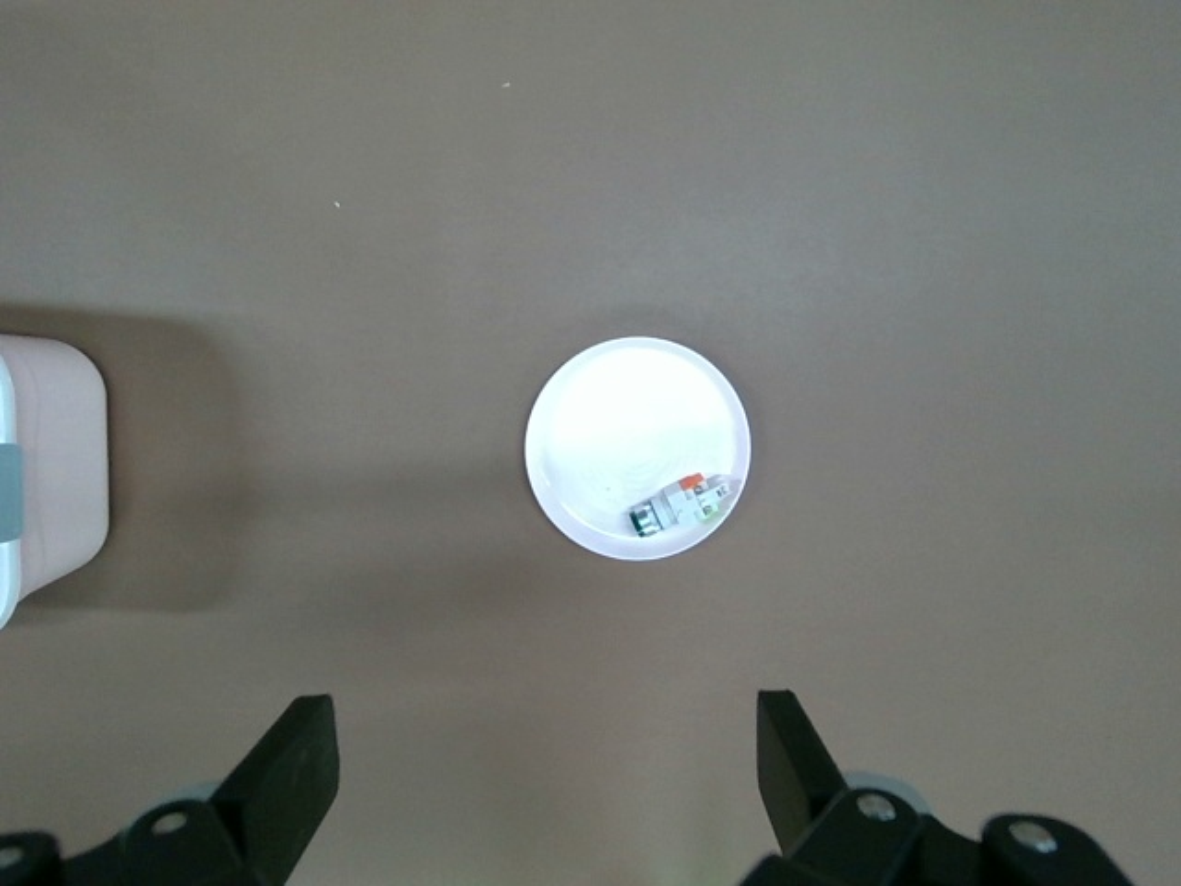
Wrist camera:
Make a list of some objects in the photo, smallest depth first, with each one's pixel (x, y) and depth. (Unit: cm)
- white plastic container: [54, 471], 52.5 cm
- white round plate: [622, 419], 59.8 cm

